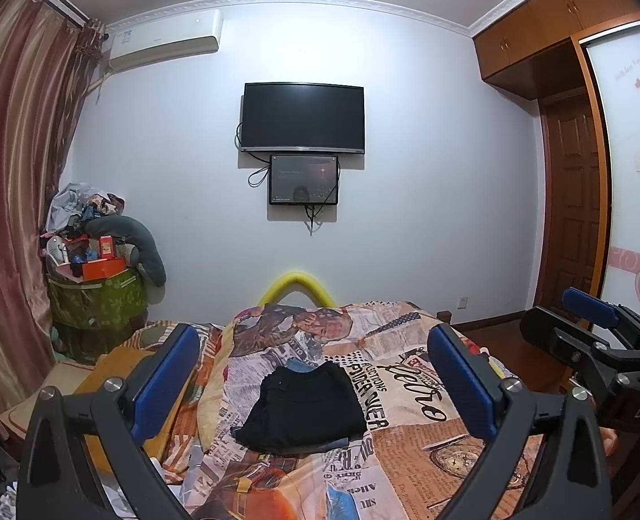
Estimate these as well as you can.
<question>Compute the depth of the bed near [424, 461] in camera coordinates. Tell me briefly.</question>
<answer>0.382 metres from the camera.</answer>
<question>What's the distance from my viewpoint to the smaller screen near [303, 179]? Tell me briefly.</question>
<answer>That's 1.527 metres.</answer>
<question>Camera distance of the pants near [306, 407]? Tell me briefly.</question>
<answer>It's about 0.535 metres away.</answer>
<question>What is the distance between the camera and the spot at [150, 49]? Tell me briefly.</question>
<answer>1.151 metres, roughly.</answer>
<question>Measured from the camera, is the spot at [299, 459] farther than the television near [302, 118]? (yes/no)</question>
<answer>no</answer>
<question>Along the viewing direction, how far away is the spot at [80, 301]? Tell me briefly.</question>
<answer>I'd say 1.084 metres.</answer>
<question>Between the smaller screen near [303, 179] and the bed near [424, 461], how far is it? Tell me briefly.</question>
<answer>Close to 1.443 metres.</answer>
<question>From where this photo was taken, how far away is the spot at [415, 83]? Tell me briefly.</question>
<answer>About 1.554 metres.</answer>
